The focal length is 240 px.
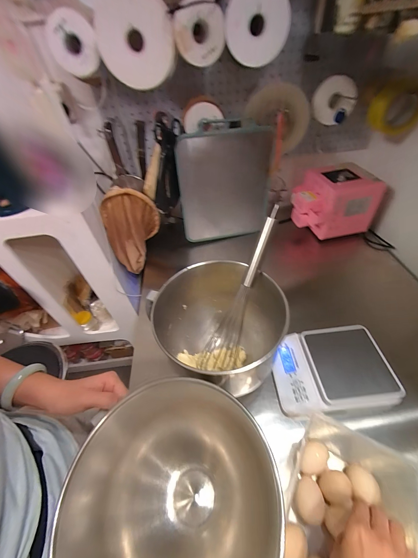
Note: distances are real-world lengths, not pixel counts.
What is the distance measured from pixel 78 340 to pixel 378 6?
1482 millimetres

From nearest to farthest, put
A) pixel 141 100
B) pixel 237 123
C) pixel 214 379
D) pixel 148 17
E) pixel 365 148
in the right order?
pixel 214 379 < pixel 148 17 < pixel 237 123 < pixel 141 100 < pixel 365 148

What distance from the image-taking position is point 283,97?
2.016ft

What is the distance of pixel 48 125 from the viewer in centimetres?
69.1

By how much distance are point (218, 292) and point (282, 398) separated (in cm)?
25.9

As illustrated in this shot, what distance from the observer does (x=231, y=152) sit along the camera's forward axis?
664mm

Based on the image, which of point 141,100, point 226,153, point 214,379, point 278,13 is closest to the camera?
point 214,379

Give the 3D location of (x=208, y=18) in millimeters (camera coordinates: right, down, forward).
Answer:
(0, -534, 471)

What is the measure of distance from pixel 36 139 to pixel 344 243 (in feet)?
3.287

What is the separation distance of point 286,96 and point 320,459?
812 mm

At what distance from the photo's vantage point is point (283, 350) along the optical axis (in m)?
0.544

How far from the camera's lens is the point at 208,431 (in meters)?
0.379

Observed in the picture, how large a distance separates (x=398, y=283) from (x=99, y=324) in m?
1.285

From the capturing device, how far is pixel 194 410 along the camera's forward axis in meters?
0.384

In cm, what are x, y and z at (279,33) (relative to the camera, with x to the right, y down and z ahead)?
(14.5, -49.7, 46.3)

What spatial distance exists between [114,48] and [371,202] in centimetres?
78.5

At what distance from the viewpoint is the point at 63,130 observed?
68.9 centimetres

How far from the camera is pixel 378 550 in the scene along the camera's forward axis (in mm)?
246

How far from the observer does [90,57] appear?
536 millimetres

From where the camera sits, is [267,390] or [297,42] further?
[297,42]

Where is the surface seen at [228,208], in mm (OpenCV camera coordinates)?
(70, -247, 828)

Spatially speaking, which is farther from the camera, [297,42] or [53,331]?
[53,331]

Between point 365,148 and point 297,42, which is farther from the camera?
point 365,148
